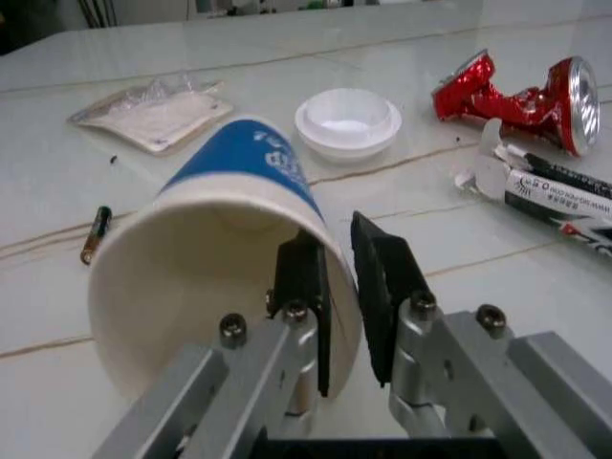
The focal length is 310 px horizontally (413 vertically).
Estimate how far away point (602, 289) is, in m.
0.150
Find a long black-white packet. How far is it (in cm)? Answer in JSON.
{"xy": [564, 191], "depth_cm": 16.7}
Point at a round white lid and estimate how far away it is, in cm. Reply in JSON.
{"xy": [347, 120], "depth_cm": 29.1}
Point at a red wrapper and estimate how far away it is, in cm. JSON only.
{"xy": [517, 108], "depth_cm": 23.7}
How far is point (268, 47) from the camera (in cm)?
50.2
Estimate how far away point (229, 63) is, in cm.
45.9
